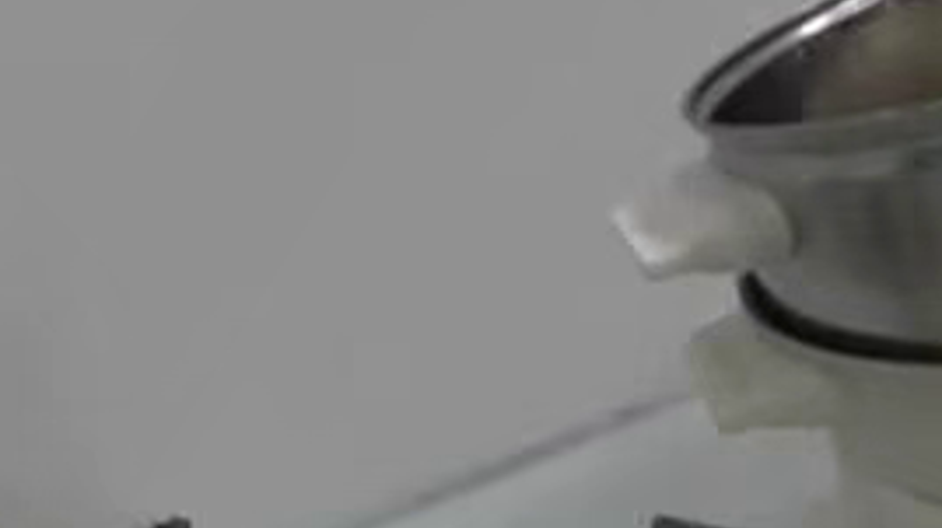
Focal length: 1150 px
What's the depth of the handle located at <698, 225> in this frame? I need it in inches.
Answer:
around 14.2 in
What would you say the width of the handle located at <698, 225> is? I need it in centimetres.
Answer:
around 4.3 cm
